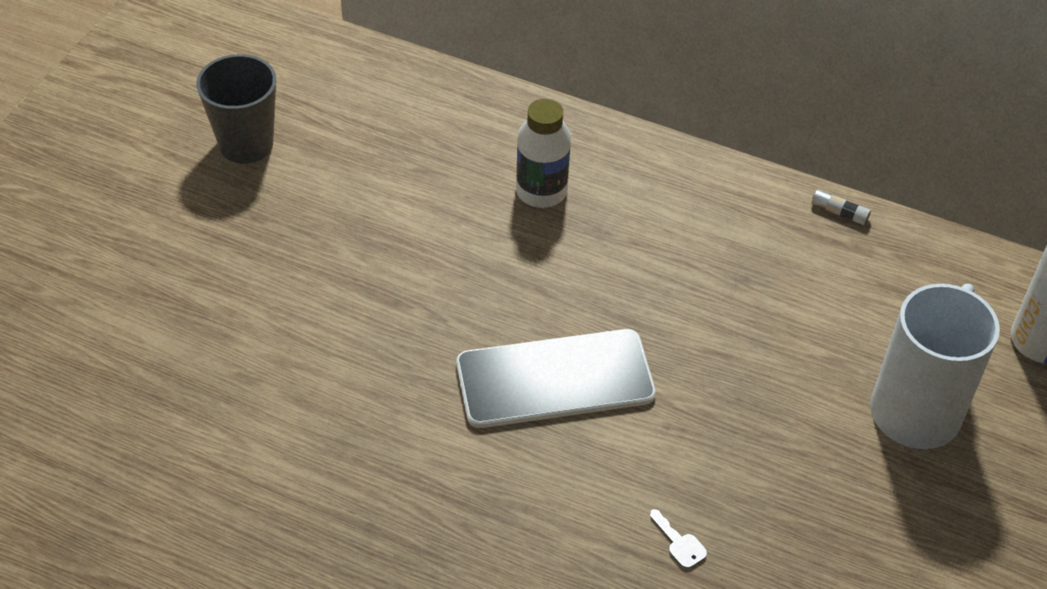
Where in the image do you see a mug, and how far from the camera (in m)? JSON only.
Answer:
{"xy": [925, 379], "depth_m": 1.156}

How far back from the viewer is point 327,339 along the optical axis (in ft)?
4.176

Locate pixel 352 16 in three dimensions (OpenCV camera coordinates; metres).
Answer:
(-0.224, -0.363, 2.048)

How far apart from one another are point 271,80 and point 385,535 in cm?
43.4

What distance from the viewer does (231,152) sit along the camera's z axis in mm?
1386

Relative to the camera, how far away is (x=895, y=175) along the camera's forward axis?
72.58 inches

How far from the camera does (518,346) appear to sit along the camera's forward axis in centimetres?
126.3

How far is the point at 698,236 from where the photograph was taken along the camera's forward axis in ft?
4.445

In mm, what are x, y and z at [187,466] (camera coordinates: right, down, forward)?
(-256, 131, 1192)

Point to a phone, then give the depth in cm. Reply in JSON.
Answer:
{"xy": [554, 378], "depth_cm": 124.4}

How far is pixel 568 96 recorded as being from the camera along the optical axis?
146.2 centimetres

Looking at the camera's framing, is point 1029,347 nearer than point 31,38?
Yes

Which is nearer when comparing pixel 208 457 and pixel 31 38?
pixel 208 457

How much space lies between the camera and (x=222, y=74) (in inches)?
54.25

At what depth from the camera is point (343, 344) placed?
1.270 meters

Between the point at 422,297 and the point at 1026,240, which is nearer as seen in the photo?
the point at 422,297

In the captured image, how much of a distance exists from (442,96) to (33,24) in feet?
5.552

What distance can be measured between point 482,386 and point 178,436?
0.238 meters

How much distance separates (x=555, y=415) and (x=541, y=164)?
0.230m
